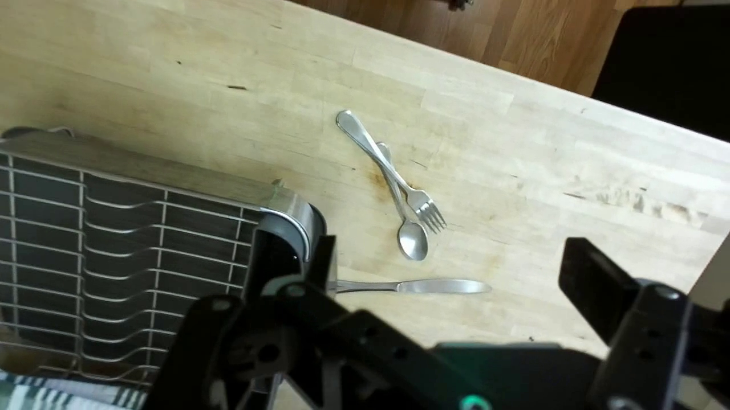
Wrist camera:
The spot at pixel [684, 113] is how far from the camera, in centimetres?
101.2
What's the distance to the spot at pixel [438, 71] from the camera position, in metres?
0.481
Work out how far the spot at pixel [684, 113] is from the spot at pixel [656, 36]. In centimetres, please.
28.8
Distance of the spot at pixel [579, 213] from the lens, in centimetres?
55.2
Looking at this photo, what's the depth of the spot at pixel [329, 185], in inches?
20.8
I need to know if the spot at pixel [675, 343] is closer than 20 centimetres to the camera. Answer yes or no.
Yes.
